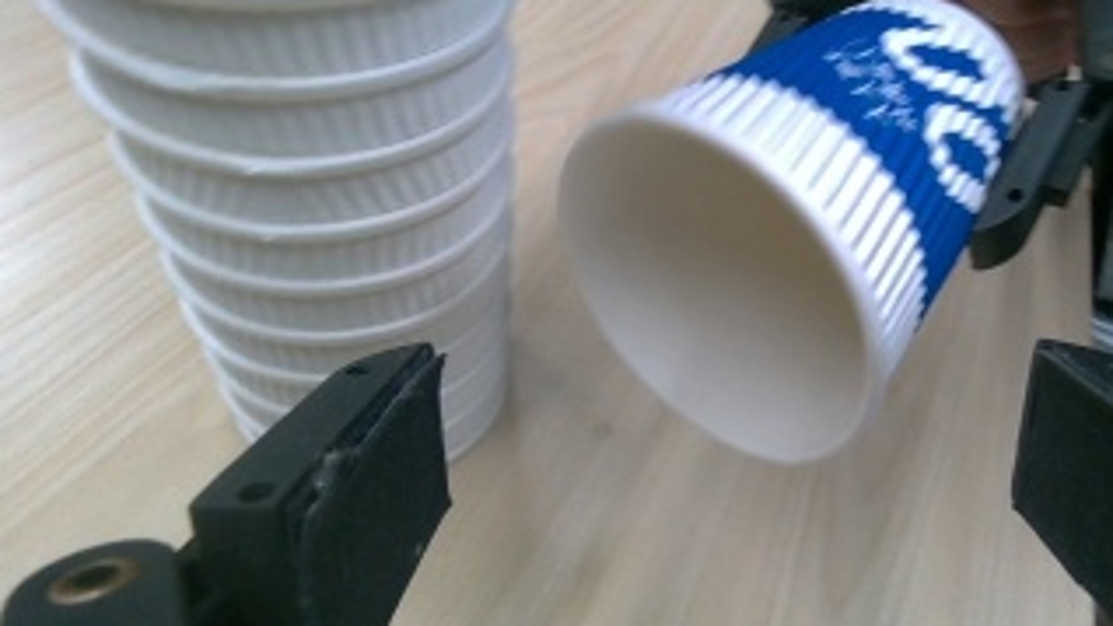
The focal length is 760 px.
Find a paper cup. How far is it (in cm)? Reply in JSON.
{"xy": [775, 194], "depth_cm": 11.5}
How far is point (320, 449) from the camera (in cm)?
7.2
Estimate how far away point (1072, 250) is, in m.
0.333
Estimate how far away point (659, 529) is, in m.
0.210
